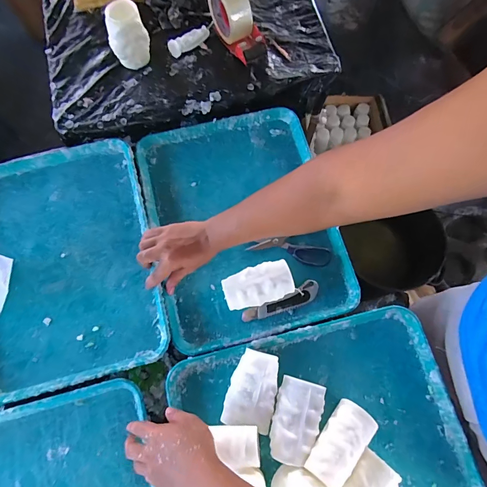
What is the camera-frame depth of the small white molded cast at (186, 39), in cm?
71.4
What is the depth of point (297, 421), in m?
0.504
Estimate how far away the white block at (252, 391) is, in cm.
53.5
